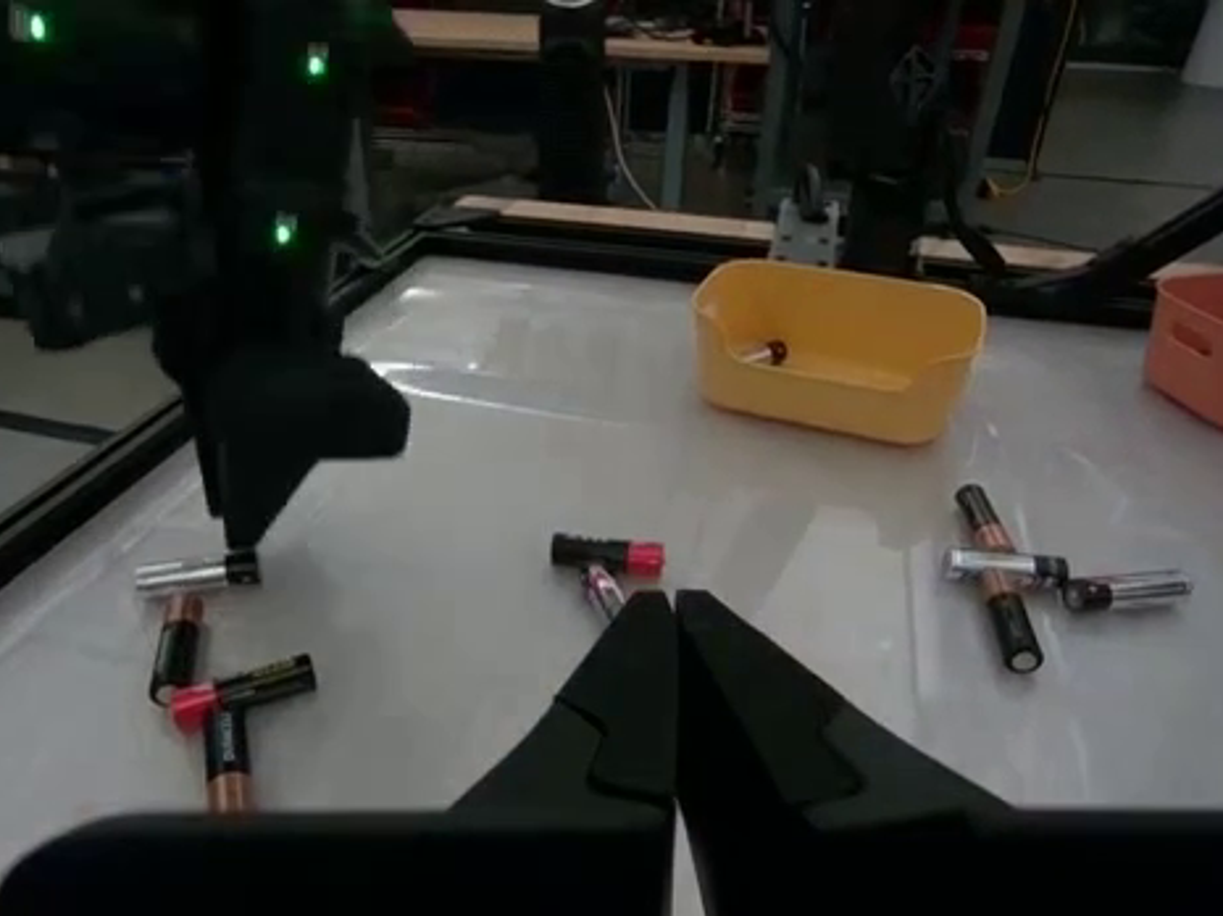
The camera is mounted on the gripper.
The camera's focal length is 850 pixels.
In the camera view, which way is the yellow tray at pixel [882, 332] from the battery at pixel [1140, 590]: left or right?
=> Left
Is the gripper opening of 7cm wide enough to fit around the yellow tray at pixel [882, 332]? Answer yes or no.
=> No
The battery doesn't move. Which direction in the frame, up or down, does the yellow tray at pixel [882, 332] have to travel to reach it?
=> Down
